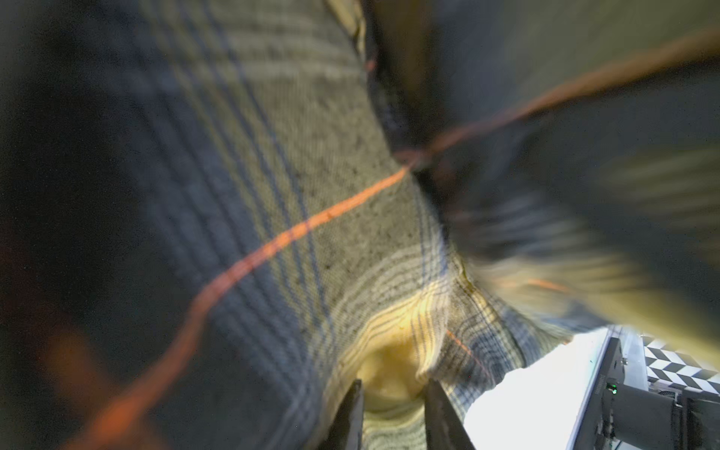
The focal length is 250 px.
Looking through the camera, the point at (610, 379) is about 31.3 cm away.
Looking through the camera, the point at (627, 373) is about 38.8 cm away.
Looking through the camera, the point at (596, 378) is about 30.7 cm away.
